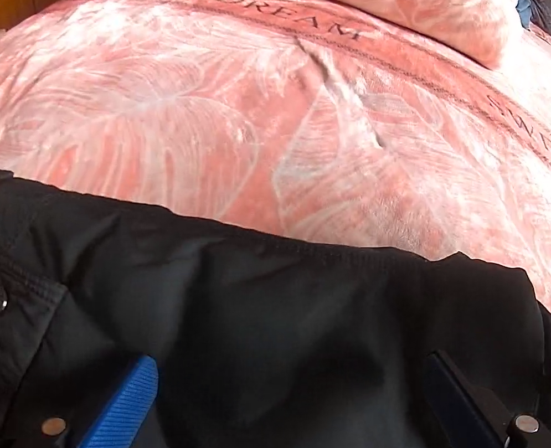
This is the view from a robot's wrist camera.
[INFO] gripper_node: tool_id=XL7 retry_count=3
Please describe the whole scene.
A black garment with visible stitching lies across the lower part of the view, on top of pink fabric with a pale leaf pattern and printed lettering. Two gripper fingers, one of which looks blue, reach in from the bottom corners. More of the pink fabric is bunched up near the top right.
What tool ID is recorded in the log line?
The recorded tool ID is XL7.
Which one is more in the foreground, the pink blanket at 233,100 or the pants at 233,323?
the pants
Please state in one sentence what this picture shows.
The picture shows a black garment lying on pink, leaf-patterned fabric, with the tips of a gripper visible at the bottom edge.
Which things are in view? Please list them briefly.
Black garment, pink patterned fabric, gripper fingers
